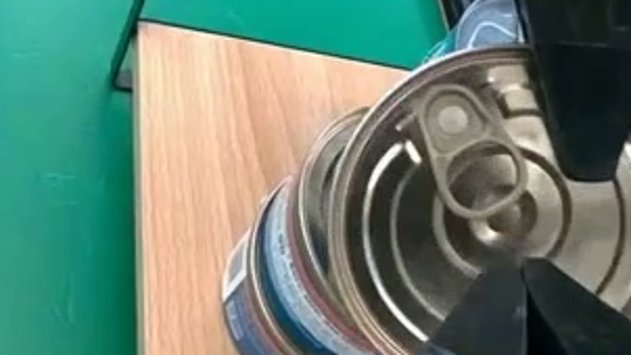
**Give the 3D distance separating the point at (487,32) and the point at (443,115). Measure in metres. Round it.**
0.12 metres

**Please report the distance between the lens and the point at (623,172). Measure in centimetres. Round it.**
16 centimetres

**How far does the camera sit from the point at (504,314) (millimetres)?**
82 millimetres

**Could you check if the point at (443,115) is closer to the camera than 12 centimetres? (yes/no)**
No

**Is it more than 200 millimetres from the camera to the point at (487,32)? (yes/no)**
Yes

